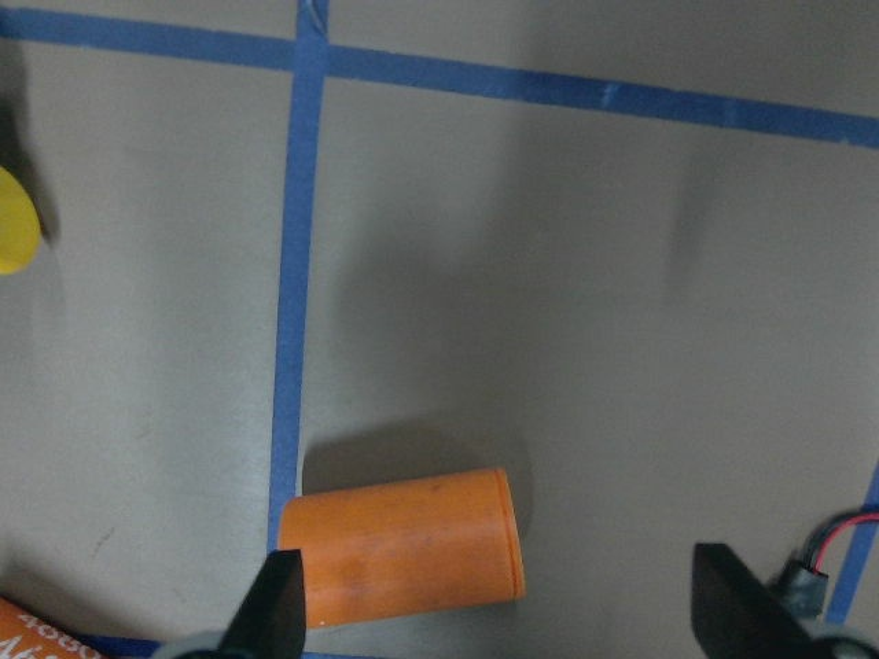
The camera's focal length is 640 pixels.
Which is closer to the end-of-arm tool, the yellow cap seen at [11, 220] or the plain orange cylinder seen at [407, 542]?
Answer:
The plain orange cylinder.
